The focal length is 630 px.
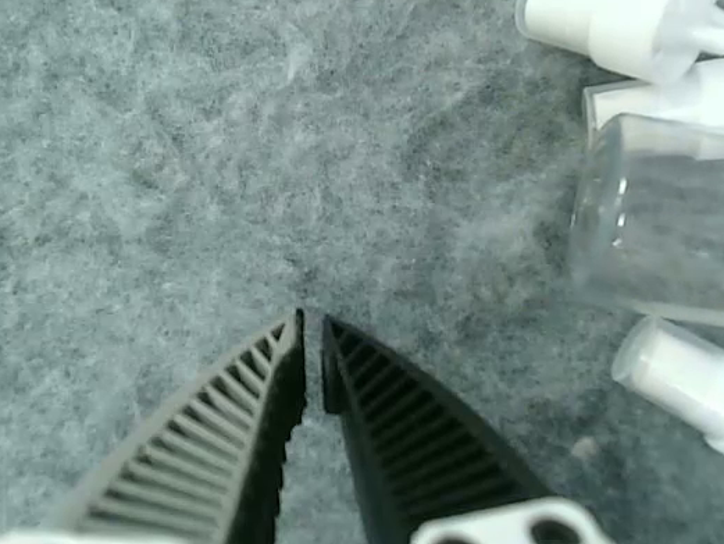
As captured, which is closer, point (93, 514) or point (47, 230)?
point (93, 514)

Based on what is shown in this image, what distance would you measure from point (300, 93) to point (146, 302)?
0.210 ft

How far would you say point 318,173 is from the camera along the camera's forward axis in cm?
15.4

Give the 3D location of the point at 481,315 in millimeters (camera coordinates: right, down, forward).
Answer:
(28, 10, 145)

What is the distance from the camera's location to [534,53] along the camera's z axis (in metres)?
0.155

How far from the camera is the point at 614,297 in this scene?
0.140m

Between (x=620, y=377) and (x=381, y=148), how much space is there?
76 millimetres

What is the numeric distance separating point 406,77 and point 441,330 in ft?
0.210

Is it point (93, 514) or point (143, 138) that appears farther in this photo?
point (143, 138)

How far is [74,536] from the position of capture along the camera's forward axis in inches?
2.96

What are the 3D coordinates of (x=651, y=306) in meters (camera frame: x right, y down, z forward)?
(0.064, 0.008, 0.138)

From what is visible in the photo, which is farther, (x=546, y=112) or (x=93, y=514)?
(x=546, y=112)

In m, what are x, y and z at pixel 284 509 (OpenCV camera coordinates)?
(-0.017, 0.053, 0.140)

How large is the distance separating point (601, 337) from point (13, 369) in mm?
138

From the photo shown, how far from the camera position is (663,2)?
0.416 ft

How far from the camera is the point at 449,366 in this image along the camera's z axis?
14.3 centimetres

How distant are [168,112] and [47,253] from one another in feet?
0.152

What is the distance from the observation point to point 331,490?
140 millimetres

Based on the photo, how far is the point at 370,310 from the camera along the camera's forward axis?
0.147 meters

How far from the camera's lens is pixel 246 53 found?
0.532 ft

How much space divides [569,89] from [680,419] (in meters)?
0.080
